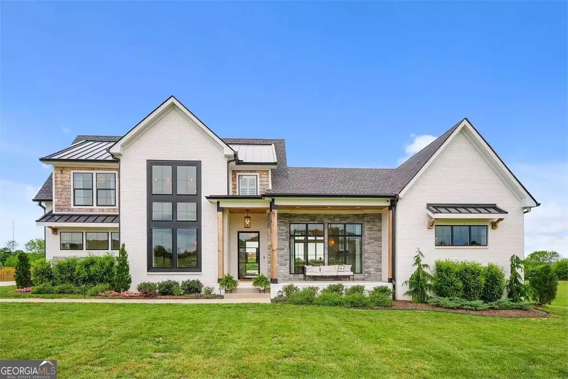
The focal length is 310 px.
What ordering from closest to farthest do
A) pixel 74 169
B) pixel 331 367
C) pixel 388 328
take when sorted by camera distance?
pixel 331 367 < pixel 388 328 < pixel 74 169

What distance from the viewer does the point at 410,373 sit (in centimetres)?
530

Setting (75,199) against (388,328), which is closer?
(388,328)

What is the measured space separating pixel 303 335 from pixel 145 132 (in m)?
11.1

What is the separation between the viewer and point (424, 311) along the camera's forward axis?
1057cm

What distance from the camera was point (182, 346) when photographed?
6.32 metres

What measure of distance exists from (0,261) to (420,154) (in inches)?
1392

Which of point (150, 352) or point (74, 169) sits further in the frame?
point (74, 169)

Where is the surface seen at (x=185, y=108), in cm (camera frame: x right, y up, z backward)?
(-438, 360, -1378)

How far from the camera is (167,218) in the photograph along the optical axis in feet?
45.0

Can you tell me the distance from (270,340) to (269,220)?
354 inches

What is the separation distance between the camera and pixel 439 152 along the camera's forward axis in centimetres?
1296

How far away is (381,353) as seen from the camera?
6.21m

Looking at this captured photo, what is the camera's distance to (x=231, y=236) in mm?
15750

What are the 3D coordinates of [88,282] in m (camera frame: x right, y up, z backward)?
(-8.50, -4.03, -13.47)

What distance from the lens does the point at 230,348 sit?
626 centimetres

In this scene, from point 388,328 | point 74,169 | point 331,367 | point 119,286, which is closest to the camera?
point 331,367

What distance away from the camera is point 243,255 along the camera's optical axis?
1588cm

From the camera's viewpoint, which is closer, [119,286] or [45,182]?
[119,286]

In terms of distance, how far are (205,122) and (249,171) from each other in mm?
3154

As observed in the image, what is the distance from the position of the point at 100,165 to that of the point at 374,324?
45.3 feet

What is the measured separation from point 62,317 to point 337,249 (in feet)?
36.6

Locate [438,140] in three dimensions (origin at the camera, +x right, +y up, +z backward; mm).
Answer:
(6992, 2223, -14039)
